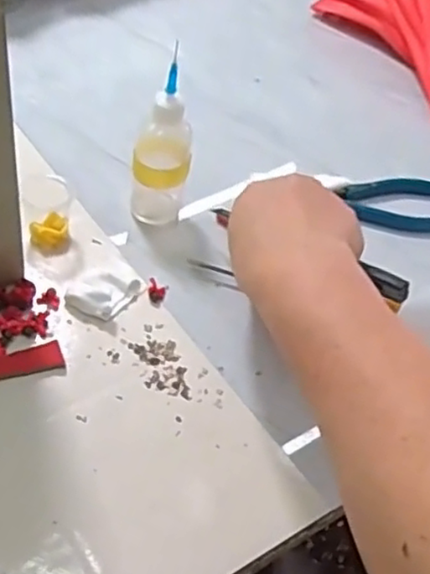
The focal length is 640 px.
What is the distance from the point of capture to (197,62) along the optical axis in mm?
610

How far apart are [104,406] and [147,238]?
14.7cm

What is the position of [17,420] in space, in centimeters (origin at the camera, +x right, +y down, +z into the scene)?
(-11.7, 7.8, 36.2)

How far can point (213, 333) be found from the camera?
0.427 meters

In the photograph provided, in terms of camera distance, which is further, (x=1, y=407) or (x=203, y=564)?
(x=1, y=407)

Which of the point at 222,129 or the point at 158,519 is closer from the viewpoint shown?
the point at 158,519

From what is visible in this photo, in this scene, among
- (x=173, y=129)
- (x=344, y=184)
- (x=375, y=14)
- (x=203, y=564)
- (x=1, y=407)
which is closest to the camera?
(x=203, y=564)

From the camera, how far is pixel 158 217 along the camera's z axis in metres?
0.490

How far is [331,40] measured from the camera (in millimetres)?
677

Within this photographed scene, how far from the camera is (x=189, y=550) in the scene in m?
0.323

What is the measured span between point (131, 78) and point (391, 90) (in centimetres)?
22.6

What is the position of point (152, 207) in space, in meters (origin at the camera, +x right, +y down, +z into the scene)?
(-0.047, -0.055, 0.486)

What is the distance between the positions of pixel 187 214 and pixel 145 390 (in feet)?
0.504

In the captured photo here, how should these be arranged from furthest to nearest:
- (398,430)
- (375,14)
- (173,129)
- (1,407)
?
(375,14)
(173,129)
(1,407)
(398,430)

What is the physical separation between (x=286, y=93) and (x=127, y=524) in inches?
16.30

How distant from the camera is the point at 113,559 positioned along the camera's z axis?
314 mm

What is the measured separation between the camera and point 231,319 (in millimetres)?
436

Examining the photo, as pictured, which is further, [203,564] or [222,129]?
[222,129]

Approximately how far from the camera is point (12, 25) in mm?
606

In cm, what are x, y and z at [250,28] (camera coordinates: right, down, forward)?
(2.6, -23.1, 67.0)

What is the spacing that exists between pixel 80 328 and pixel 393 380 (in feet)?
0.691

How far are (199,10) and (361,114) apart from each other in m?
0.191

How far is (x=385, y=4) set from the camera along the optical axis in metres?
0.651
